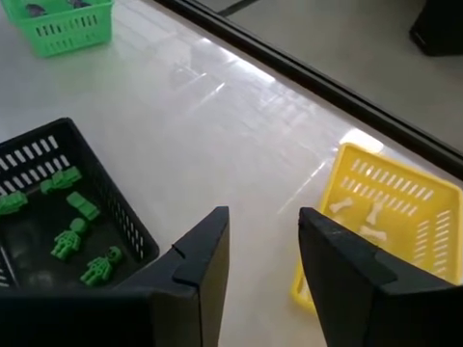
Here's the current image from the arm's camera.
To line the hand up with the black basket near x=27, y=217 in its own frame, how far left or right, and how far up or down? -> left: 196 mm / down: 77 mm
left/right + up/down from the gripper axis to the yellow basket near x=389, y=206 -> right: 134 mm / down: 86 mm
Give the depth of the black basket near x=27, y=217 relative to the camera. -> 268 mm
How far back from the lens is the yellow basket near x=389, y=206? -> 308 mm
